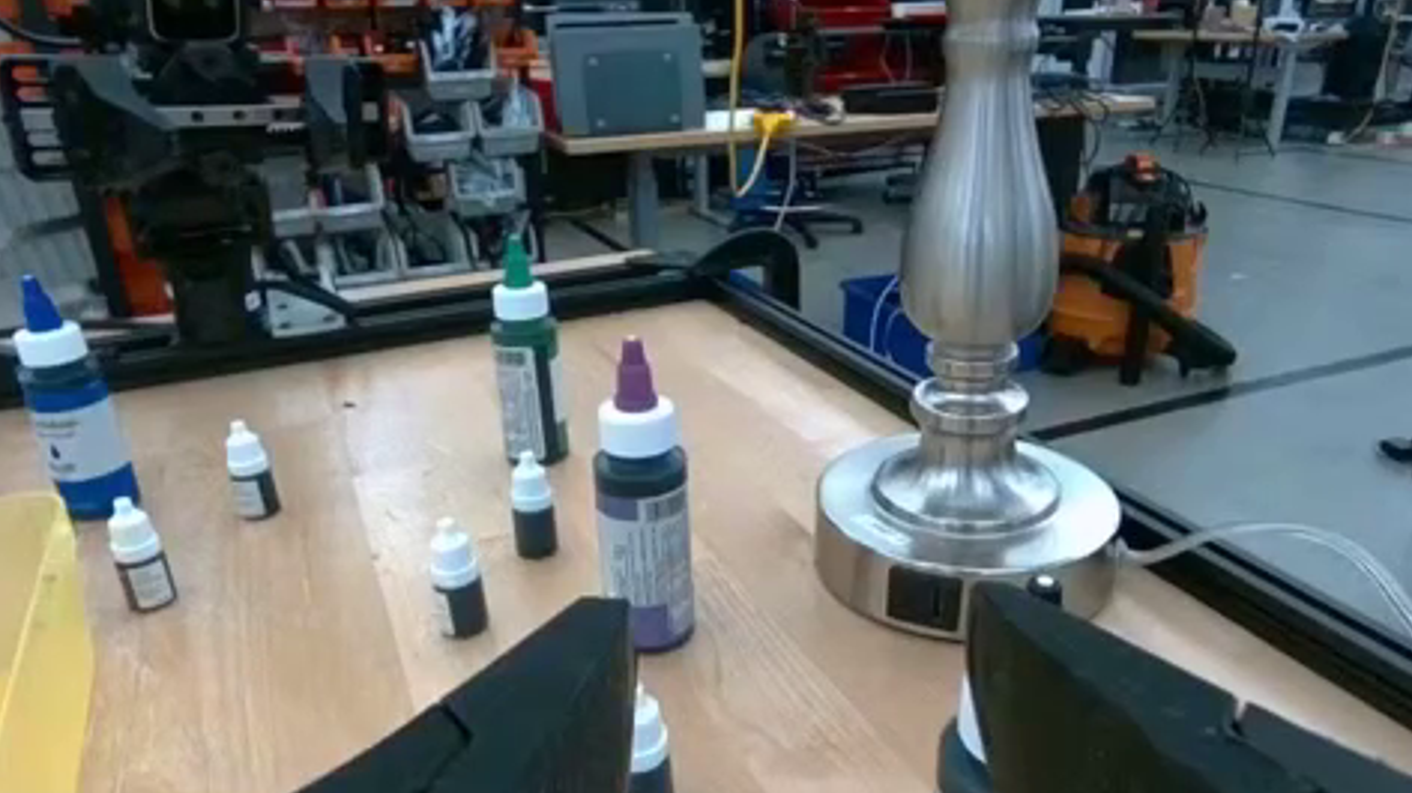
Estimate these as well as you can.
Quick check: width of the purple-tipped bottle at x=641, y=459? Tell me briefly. 31 mm wide.
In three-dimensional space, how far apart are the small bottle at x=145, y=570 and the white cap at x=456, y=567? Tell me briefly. Around 142 mm, point to point.
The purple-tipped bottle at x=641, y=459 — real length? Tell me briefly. Estimated 117 mm.
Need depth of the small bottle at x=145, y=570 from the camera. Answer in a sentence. I'd estimate 400 mm.
